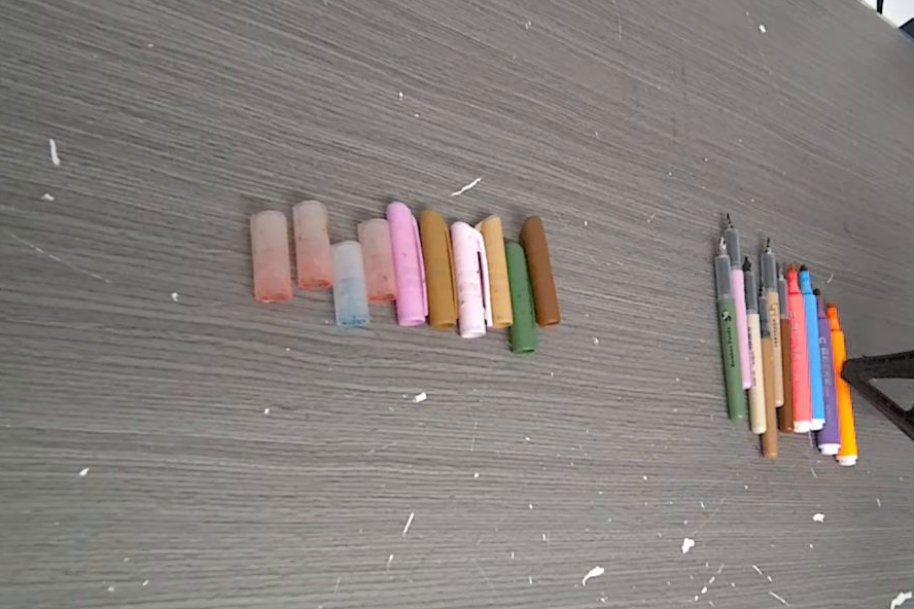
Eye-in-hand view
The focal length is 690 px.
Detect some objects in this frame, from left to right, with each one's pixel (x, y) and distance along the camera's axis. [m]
pink pen: [410, 280]; 0.344 m
brown chalk stick: [436, 256]; 0.357 m
pink pen: [469, 256]; 0.366 m
green pen: [523, 330]; 0.378 m
brown chalk stick: [533, 240]; 0.391 m

